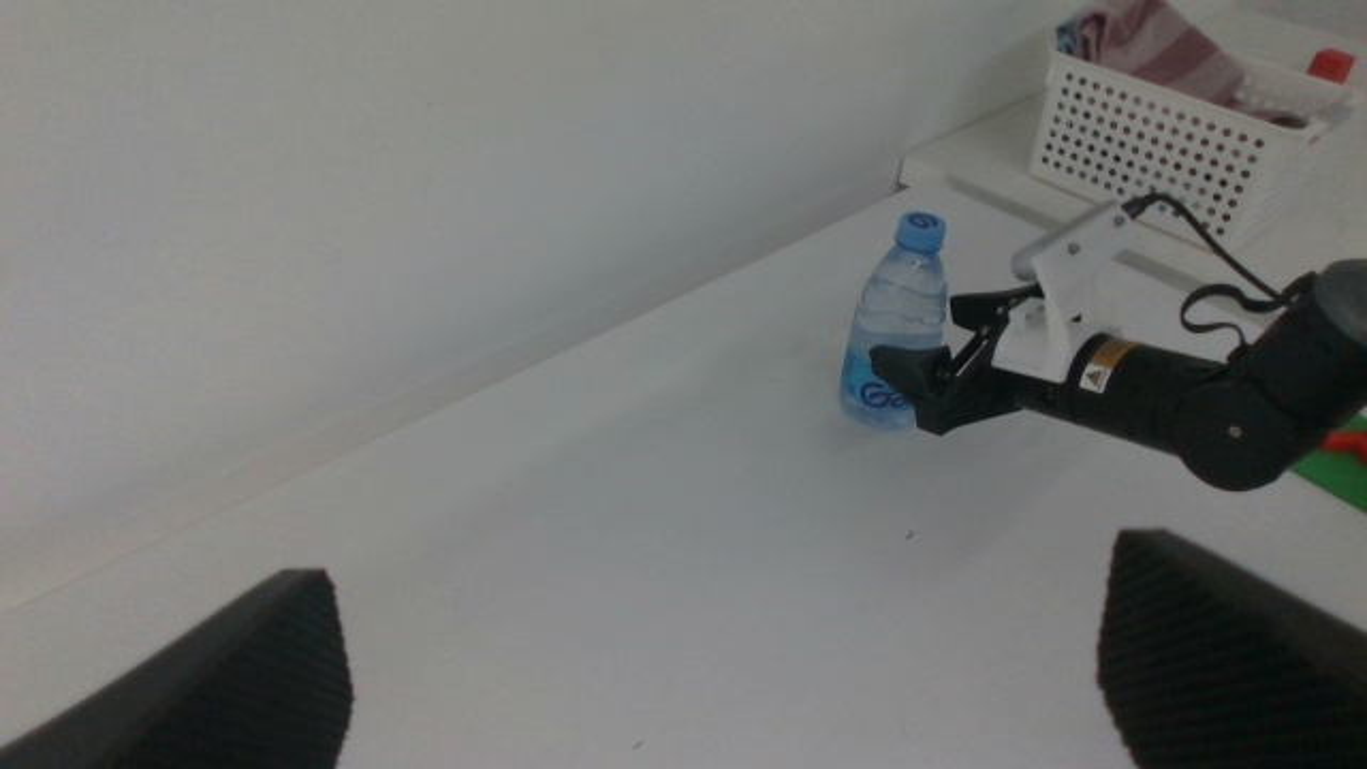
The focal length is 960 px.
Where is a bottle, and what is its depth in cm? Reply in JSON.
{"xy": [900, 312], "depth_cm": 65.7}
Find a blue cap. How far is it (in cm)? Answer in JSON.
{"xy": [923, 225], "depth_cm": 64.3}
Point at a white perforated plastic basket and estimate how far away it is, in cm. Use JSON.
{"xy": [1133, 139], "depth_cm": 92.1}
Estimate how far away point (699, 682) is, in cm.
54.3
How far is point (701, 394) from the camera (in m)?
0.72
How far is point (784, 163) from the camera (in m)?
0.94
